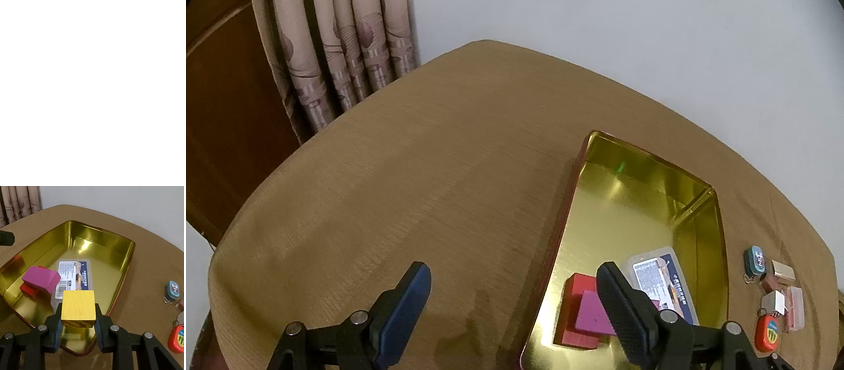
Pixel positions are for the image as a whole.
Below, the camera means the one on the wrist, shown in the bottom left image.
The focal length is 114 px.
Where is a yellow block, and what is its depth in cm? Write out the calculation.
Position in the image: (78, 308)
Edges: (61, 309), (95, 309)
Span in pixels = 95 − 61 = 34 px
Real span ≈ 2.9 cm
Distance = focal length × real span ÷ span in pixels = 114 × 2.9 ÷ 34 = 9.7 cm
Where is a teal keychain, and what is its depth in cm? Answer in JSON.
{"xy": [173, 289], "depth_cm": 16.8}
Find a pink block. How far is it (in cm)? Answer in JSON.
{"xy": [41, 280], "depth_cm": 15.2}
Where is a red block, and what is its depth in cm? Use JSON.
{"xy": [28, 289], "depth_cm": 16.6}
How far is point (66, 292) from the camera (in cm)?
10.5
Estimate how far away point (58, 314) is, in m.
0.090
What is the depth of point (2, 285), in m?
0.167
